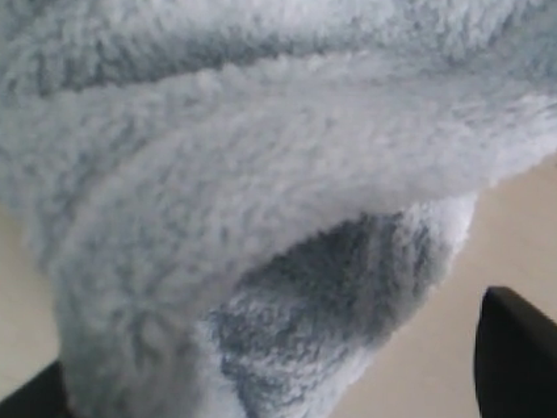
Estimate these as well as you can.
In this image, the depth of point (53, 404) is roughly 8.2 centimeters.
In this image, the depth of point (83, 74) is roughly 10.7 centimeters.
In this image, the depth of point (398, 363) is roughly 14.5 centimeters.
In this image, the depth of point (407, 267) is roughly 12.4 centimeters.
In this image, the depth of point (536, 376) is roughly 8.7 centimeters.
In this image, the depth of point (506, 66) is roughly 11.1 centimeters.
